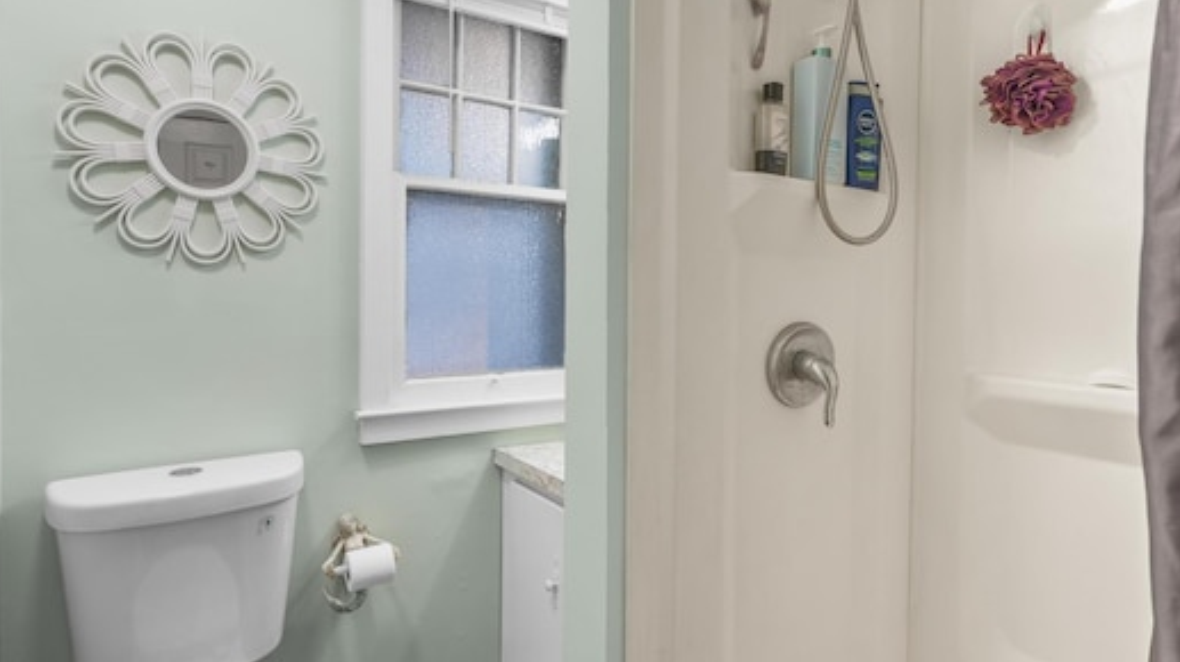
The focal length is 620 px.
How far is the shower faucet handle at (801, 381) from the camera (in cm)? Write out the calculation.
Edges: (791, 322), (831, 427)
Actual size ~ 18.4 cm
Apparent size = sqrt((831 - 791)**2 + (427 - 322)**2) = 112 px
Distance from the camera = focal length * actual size / apparent size = 620 * 18.4 / 112 = 101.9 cm
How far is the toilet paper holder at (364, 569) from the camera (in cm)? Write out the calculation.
Edges: (382, 538), (330, 608)
Actual size ~ 21.6 cm
Apparent size = sqrt((382 - 330)**2 + (608 - 538)**2) = 87 px
Distance from the camera = focal length * actual size / apparent size = 620 * 21.6 / 87 = 153.9 cm
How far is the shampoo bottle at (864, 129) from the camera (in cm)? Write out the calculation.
Edges: (865, 82), (862, 189)
Actual size ~ 18.7 cm
Apparent size = sqrt((865 - 862)**2 + (189 - 82)**2) = 107 px
Distance from the camera = focal length * actual size / apparent size = 620 * 18.7 / 107 = 108.4 cm
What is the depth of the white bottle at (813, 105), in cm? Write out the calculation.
Edges: (815, 30), (813, 180)
Actual size ~ 24.5 cm
Apparent size = sqrt((815 - 813)**2 + (180 - 30)**2) = 150 px
Distance from the camera = focal length * actual size / apparent size = 620 * 24.5 / 150 = 101.3 cm
